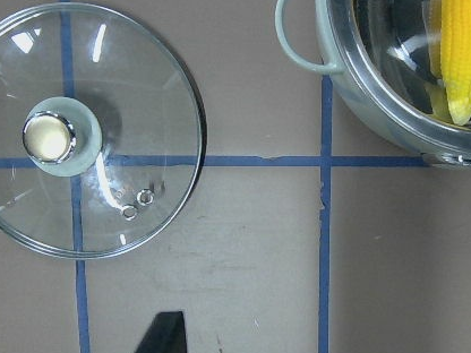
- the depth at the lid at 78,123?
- It's 44.4 centimetres away.
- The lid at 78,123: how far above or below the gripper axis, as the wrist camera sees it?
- Nudge it 3.9 centimetres up.
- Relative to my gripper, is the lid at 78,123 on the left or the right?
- Easy: left.
